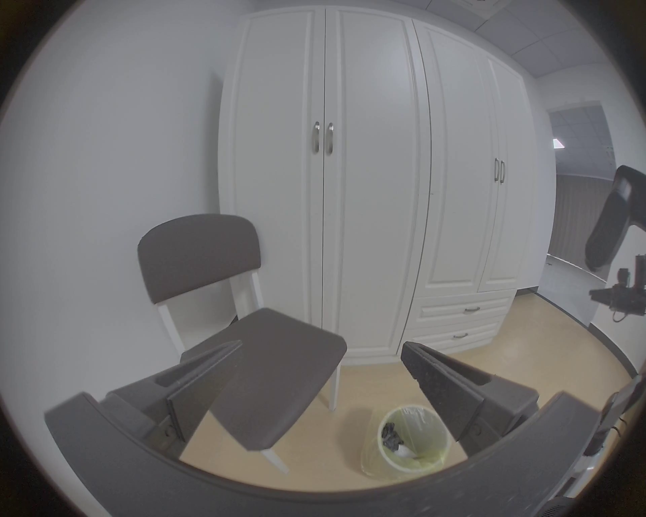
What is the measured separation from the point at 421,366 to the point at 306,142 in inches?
25.40

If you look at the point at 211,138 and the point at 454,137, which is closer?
the point at 454,137

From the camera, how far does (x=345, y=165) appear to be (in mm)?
548

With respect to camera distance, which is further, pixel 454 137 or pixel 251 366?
pixel 454 137

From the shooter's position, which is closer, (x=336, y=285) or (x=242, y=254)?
(x=242, y=254)

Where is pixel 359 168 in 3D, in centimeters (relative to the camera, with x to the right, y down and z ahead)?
(12.7, -31.2, 55.0)

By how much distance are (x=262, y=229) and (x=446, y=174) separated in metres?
0.735

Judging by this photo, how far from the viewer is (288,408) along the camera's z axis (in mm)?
291

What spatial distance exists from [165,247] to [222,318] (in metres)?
0.725

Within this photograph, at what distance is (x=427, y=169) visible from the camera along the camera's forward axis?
541mm

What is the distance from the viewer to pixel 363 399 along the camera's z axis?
0.666 m

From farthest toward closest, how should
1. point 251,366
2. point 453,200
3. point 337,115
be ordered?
1. point 453,200
2. point 337,115
3. point 251,366

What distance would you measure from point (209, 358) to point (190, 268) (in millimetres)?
452

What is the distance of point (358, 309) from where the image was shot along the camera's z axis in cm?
72.9

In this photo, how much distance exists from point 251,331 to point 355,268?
43.5 cm

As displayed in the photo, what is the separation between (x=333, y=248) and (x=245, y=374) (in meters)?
0.488

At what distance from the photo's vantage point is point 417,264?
66.0 cm

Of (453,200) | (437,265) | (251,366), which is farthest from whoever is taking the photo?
(437,265)

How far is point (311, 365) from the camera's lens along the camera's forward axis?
0.405m

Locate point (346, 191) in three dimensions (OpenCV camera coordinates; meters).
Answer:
(0.083, -0.236, 0.576)

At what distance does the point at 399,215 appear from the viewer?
0.600 m

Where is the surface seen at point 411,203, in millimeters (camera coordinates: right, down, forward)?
(328, -207, 584)

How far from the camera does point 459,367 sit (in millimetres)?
51
